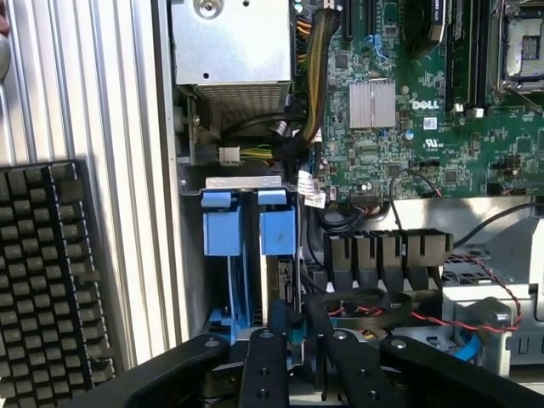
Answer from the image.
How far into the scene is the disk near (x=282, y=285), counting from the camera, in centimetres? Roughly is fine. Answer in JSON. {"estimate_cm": 21}
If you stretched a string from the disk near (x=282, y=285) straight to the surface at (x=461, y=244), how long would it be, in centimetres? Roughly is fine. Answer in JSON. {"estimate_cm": 21}
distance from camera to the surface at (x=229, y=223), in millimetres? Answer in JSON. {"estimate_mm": 200}
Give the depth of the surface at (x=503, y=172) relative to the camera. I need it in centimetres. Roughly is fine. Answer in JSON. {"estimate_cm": 34}
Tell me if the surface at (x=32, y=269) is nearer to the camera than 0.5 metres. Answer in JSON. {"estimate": true}
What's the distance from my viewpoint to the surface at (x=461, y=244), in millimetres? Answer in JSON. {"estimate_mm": 322}
